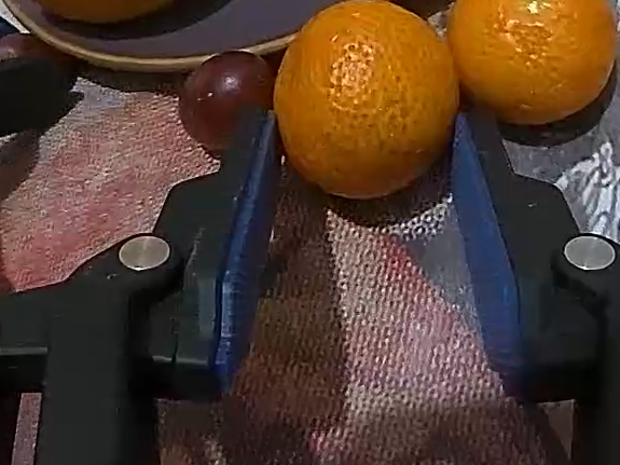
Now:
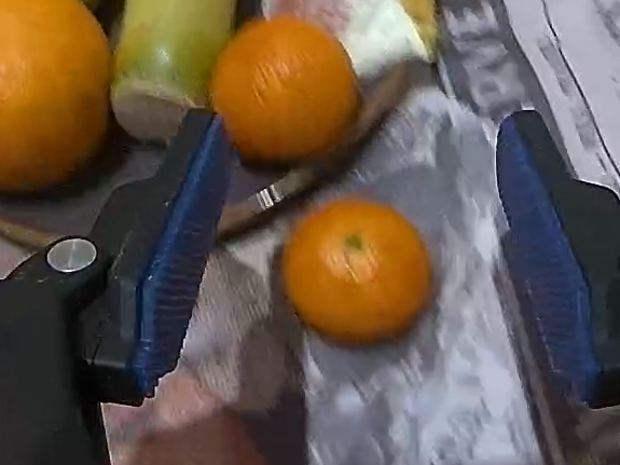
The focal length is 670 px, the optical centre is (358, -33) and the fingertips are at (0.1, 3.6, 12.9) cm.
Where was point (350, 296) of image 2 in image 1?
[536, 47]
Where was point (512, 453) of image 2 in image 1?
out of view
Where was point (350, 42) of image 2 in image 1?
out of view
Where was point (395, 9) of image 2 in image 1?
out of view
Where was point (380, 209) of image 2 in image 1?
out of view
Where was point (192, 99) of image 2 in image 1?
out of view
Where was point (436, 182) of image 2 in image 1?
out of view
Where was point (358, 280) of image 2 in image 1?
[543, 23]
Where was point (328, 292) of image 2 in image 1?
[510, 41]
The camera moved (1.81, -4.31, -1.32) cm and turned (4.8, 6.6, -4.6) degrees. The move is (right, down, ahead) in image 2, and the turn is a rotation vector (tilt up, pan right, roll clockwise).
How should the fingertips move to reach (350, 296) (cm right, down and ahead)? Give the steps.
Same point in image 1: (536, 47)
Lens distortion: too large to triangulate
Depth by eye ≈ 13.0 cm
Right of the camera ≈ -0.2 cm
Down from the camera ≈ 7.0 cm
Offset = (right, down, depth) − fingertips = (-0.2, 7.0, 13.0) − (0.1, 3.6, 12.9) = (-0.3, 3.4, 0.1) cm
Would the fingertips close on that exact spot? no
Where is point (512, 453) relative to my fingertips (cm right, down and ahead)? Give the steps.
Same point in image 1: out of view, so can't triangulate
Depth by eye ≈ 11.7 cm
Right of the camera ≈ 3.4 cm
Down from the camera ≈ 10.8 cm
Offset = (right, down, depth) − fingertips = (3.4, 10.8, 11.7) − (0.1, 3.6, 12.9) = (3.3, 7.2, -1.2) cm
Would the fingertips close on that exact spot? no
